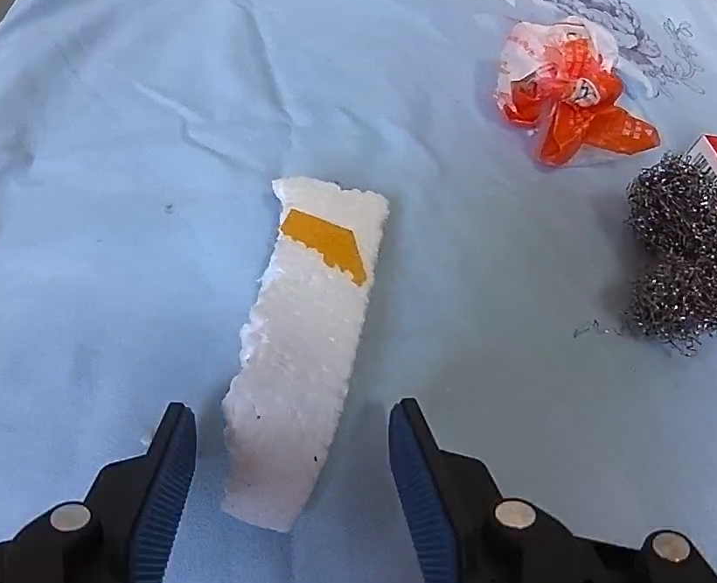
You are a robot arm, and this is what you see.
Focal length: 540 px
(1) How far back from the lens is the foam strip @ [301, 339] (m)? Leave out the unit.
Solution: 0.130
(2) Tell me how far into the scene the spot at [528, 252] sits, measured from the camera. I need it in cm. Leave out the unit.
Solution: 18.1
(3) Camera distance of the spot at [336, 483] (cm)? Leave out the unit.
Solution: 13.1
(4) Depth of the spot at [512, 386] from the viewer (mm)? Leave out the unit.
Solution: 155
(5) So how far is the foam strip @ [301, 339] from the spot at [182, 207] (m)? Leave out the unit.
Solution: 0.063
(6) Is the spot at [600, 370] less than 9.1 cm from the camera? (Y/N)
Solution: N
